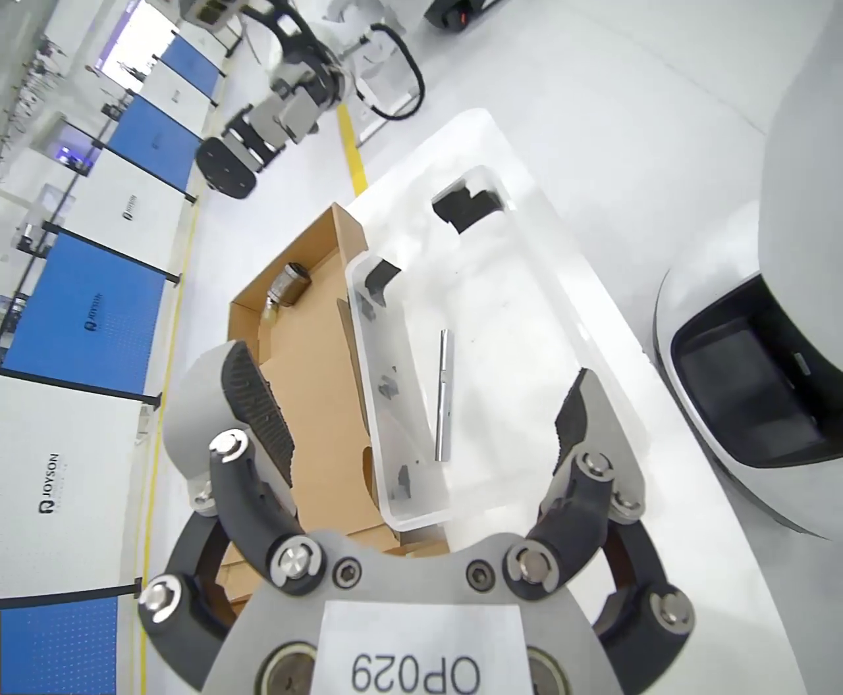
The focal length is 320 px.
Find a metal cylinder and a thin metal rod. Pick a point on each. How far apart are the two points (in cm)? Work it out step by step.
Metal cylinder: pixel (288, 287), depth ≈ 58.0 cm
Thin metal rod: pixel (446, 393), depth ≈ 35.3 cm
Difference in the image plane ≈ 31.3 cm
Depth difference = 58.0 − 35.3 = 22.7 cm
Distance = √(difference in the image plane² + depth difference²) = √(31.3² + 22.7²) = 38.7 cm
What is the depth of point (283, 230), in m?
2.292
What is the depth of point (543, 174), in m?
1.159
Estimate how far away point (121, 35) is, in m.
4.101
